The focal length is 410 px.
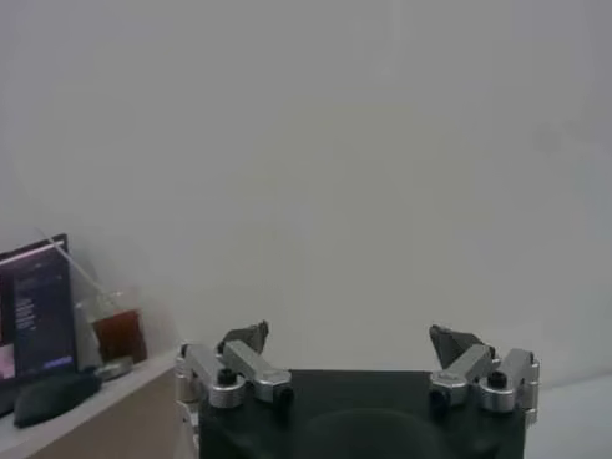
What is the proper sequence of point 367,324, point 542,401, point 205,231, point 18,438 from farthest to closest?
point 205,231, point 367,324, point 542,401, point 18,438

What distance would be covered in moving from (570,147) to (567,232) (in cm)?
12.2

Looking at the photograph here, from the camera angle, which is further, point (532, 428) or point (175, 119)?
point (175, 119)

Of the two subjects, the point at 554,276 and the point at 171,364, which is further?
the point at 171,364

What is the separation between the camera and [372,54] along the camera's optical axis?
64.7 cm

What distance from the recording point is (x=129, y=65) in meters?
0.771

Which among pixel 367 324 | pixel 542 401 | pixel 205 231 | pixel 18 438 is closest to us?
pixel 18 438

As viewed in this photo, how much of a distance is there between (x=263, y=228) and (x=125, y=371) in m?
0.299

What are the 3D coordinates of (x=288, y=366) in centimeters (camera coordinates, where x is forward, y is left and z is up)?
(69.0, 2.8, -22.9)

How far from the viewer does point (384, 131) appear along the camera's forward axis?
64.1cm

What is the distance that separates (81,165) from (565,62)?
0.839m

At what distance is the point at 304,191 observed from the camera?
0.677 meters

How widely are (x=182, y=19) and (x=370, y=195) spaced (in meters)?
0.458

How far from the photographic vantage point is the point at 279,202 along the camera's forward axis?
2.263 ft

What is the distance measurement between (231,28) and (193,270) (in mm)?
422

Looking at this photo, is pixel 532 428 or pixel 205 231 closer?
pixel 532 428

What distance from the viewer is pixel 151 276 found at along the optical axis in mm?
764

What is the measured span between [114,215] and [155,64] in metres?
0.283

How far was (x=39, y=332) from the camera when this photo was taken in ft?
2.536

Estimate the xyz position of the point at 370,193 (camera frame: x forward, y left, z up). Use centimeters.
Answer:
(64.7, -10.3, 5.6)

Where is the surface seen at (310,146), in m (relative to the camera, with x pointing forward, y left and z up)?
(0.674, -0.009, 0.135)

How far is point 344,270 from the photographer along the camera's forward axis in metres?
0.660

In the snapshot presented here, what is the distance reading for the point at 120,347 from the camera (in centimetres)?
69.7
